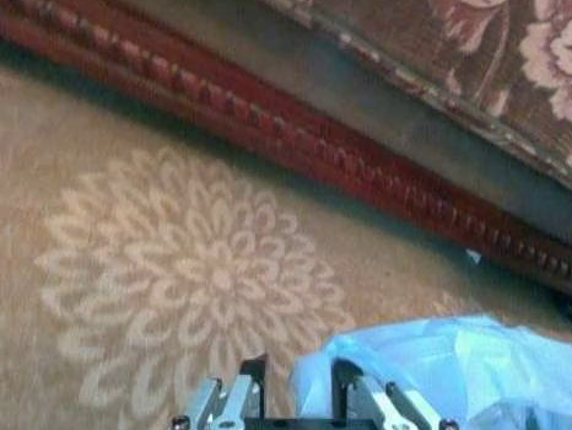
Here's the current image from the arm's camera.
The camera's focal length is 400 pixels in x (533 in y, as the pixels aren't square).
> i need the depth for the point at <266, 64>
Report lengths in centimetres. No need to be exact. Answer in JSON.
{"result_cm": 59}
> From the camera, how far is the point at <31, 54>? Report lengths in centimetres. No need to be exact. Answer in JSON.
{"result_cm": 64}
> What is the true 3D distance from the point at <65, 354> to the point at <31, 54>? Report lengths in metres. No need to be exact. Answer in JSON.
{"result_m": 0.42}
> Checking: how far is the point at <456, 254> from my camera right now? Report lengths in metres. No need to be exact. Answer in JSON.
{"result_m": 0.97}
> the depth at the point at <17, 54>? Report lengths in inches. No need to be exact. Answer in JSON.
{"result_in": 25}
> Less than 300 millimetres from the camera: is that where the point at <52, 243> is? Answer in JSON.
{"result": false}
